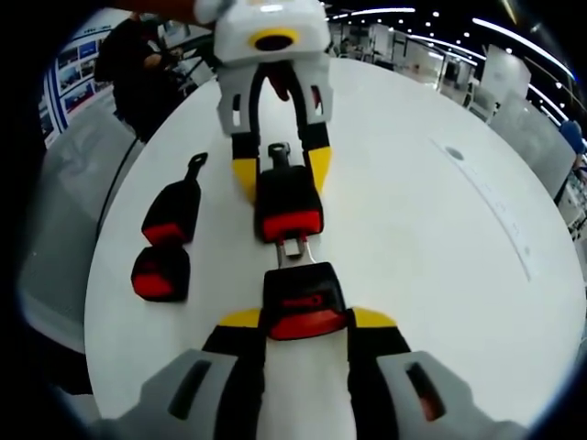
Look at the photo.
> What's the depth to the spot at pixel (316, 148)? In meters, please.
0.154 meters
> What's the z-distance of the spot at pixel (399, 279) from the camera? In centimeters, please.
13.6 centimeters
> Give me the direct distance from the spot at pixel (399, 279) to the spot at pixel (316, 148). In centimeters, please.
12.6 centimeters
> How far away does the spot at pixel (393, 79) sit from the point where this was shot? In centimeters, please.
64.4 centimeters
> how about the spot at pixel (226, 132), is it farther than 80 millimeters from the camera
Yes
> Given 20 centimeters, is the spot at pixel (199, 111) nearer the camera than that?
No
